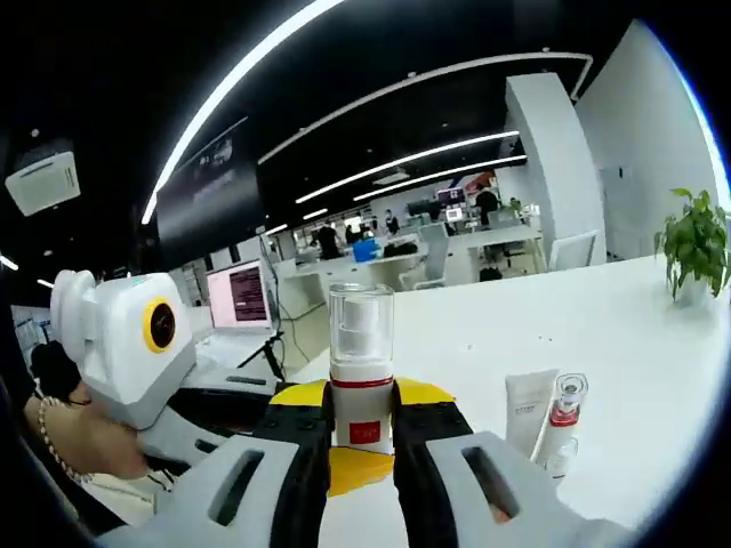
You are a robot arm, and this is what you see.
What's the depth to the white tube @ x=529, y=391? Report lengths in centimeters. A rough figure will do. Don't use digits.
eighteen centimetres
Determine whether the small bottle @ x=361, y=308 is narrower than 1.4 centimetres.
no
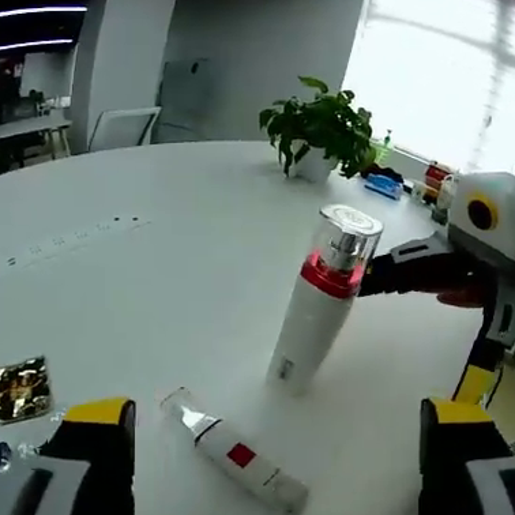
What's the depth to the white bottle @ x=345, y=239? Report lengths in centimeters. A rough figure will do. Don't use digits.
seventeen centimetres
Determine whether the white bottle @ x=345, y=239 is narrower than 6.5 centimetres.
yes
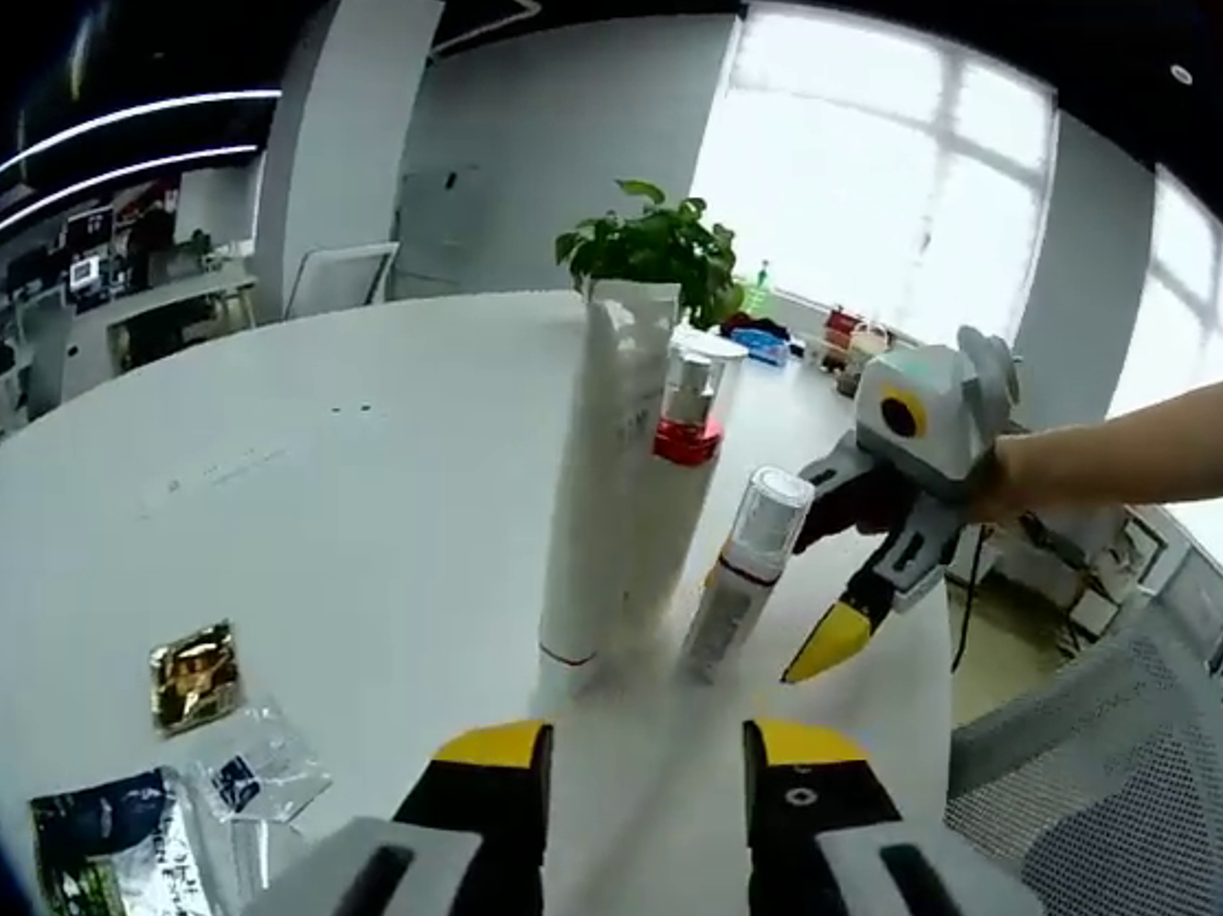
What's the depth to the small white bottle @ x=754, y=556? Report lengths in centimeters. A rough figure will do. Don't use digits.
nineteen centimetres
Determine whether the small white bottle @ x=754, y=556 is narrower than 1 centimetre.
no
